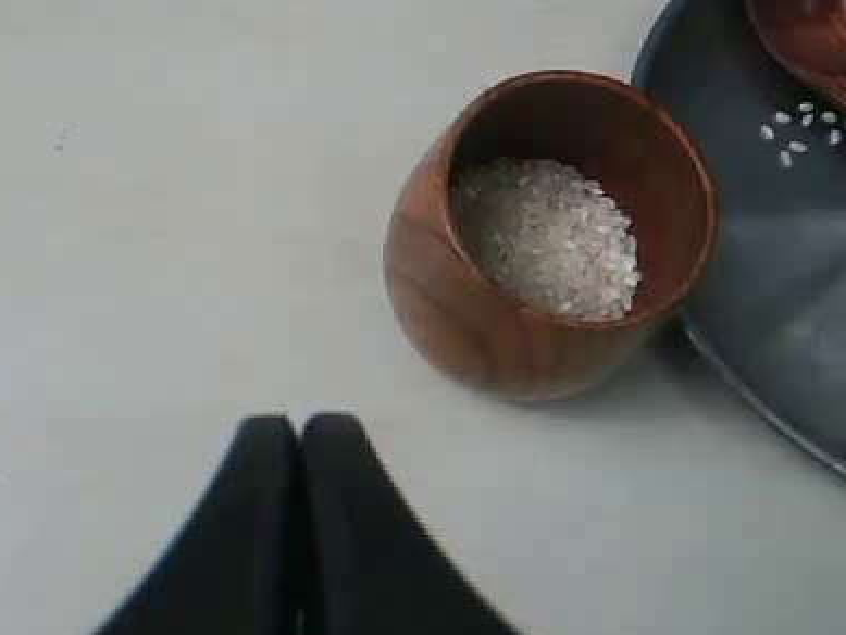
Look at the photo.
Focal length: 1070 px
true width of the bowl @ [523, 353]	8.7 centimetres
